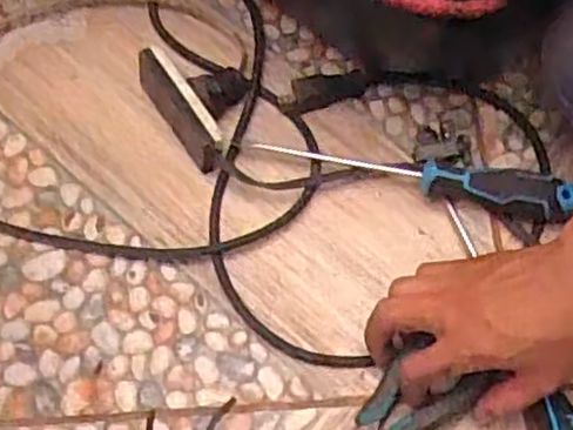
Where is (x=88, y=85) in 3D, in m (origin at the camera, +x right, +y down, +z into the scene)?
(-0.168, -0.110, 0.685)

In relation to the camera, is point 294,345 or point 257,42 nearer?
point 294,345

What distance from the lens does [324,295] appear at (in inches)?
23.61

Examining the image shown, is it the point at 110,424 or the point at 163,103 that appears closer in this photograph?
the point at 110,424

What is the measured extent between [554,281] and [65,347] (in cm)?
34.2

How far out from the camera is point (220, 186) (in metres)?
0.619

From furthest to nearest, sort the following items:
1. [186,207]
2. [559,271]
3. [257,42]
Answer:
1. [257,42]
2. [186,207]
3. [559,271]

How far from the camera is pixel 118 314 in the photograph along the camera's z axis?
23.47 inches

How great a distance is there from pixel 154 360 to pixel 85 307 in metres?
0.066

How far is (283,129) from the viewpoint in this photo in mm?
641

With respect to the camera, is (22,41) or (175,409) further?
(22,41)

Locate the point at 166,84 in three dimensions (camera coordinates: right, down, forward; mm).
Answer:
(-95, -103, 639)

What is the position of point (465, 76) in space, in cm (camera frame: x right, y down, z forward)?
(14.3, -11.0, 64.7)

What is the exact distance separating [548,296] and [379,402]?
14.0 cm

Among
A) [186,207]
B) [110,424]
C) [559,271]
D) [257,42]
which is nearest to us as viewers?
[559,271]

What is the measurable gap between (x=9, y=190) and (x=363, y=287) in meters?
0.288

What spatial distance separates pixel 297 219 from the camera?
2.016 ft

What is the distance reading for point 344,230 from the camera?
615mm

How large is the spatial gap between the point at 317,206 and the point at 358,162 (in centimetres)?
4.6

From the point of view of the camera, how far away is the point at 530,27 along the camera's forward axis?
0.573 m

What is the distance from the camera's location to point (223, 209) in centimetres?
61.5

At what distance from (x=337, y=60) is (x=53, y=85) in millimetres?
238

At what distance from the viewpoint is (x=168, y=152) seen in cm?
64.8
